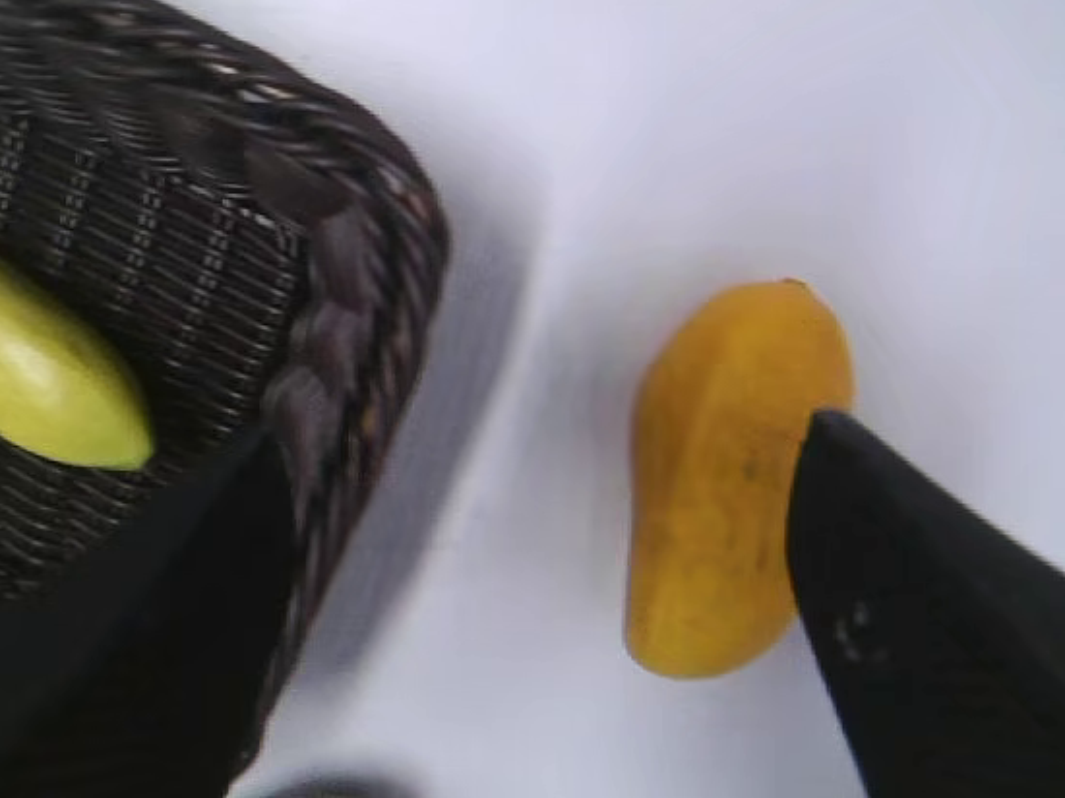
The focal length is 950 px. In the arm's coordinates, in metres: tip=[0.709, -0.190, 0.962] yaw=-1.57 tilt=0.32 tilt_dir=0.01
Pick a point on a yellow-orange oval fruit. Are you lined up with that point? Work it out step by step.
Yellow-orange oval fruit: at (729, 399)
Spot straight below the gripper: (539, 326)
Gap right in the image ~ 0.048 m
Gap up in the image ~ -0.013 m
Image right, in the arm's axes = (cos(yaw), sin(yaw)) = (cos(-1.57), sin(-1.57)) = (0.001, -1.000)
Image up, in the arm's axes = (-sin(yaw), cos(yaw)) = (1.000, 0.001)
Move = gap right * image right + gap up * image up = 0.048 * (0.001, -1.000) + (-0.013) * (1.000, 0.001) = (-0.013, -0.048) m
Goal = tip + move = (0.709, -0.190) + (-0.013, -0.048) = (0.696, -0.238) m
Length of the move = sqrt((-0.013)**2 + (-0.048)**2) = 0.050 m
Lined up (within 0.02 m)? 0.050 >= 0.02, so no
